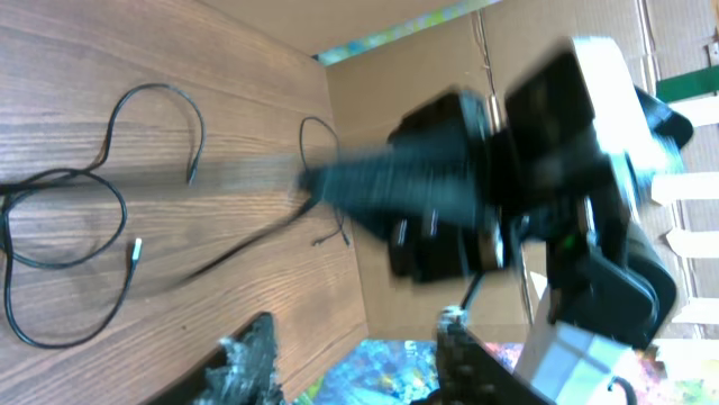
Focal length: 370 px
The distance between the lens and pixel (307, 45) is 948mm.
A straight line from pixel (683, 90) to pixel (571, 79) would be 811mm long.
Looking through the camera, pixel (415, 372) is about 1010mm away.
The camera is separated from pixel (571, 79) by 134mm.
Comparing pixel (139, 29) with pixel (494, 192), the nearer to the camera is pixel (494, 192).
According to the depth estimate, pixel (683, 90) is 704mm from the camera.
